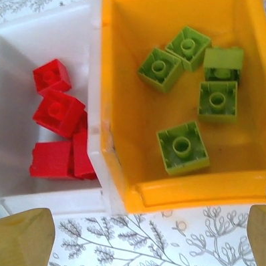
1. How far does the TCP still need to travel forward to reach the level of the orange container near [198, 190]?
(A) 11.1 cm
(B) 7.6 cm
B
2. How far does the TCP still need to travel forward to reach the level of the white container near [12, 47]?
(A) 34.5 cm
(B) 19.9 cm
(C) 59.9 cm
B
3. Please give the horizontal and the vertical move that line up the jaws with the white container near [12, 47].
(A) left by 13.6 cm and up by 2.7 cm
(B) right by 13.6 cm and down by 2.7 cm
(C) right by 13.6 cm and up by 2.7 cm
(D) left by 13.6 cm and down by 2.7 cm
A
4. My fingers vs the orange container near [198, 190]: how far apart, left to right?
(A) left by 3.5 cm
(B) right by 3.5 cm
B
